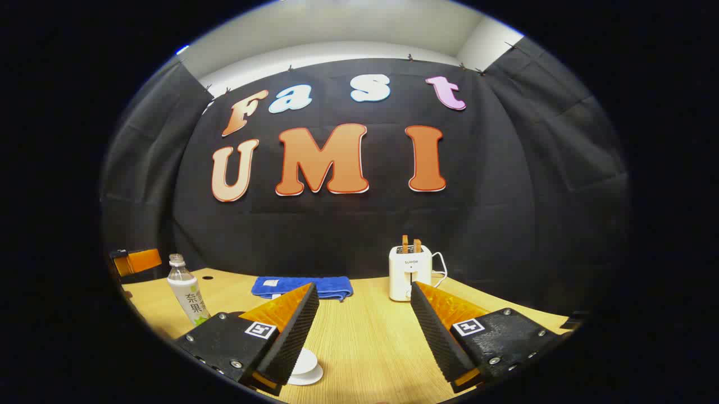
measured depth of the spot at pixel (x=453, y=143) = 29.1 inches
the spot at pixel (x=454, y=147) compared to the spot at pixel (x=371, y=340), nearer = the spot at pixel (x=371, y=340)
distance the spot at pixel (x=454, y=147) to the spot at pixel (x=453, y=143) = 0.9 inches
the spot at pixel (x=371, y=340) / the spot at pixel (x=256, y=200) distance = 29.6 inches
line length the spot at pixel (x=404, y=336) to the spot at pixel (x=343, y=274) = 19.8 inches
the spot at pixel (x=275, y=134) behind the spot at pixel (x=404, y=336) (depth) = 18.0 inches
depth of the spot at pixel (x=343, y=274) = 29.5 inches
